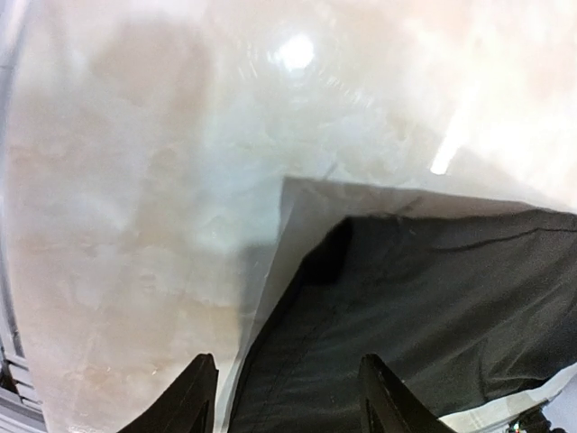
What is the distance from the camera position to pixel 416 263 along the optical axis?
0.137 m

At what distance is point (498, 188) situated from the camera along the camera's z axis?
13.0 cm

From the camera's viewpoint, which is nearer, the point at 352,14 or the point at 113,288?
the point at 352,14

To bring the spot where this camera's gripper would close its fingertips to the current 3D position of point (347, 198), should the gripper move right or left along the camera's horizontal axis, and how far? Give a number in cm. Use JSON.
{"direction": "right", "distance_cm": 2.3}

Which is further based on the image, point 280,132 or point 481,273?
point 481,273

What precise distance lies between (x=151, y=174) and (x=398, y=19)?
0.335 ft

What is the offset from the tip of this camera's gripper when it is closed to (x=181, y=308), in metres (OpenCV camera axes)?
(-0.046, -0.010, 0.033)

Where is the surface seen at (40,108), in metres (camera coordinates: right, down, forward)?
(-0.085, -0.036, 0.078)

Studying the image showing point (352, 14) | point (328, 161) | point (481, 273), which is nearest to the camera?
point (352, 14)

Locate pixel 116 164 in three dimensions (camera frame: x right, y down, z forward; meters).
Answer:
(-0.058, -0.016, 0.093)

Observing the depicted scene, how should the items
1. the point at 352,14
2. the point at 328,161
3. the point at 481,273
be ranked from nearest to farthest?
the point at 352,14 < the point at 328,161 < the point at 481,273

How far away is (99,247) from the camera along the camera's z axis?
0.105 m

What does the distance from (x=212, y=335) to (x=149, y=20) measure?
13.2 centimetres

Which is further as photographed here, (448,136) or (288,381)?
(288,381)

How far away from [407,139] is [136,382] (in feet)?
0.610

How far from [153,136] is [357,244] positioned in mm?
89

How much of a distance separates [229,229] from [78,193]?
0.059m

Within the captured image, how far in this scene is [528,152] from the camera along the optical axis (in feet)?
0.409

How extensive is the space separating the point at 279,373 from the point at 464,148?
14.9 centimetres

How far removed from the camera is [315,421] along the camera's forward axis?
0.189 meters

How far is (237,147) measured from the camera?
9.9 centimetres

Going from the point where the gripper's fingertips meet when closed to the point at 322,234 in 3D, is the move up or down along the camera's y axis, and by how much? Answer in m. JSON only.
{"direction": "up", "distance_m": 0.044}

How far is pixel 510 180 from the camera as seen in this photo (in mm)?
130

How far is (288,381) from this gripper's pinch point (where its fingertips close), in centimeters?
8.1

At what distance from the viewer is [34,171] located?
87 millimetres

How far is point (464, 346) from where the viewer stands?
0.179 m

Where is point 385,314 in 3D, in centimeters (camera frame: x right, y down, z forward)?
(5.2, 5.3, 14.9)
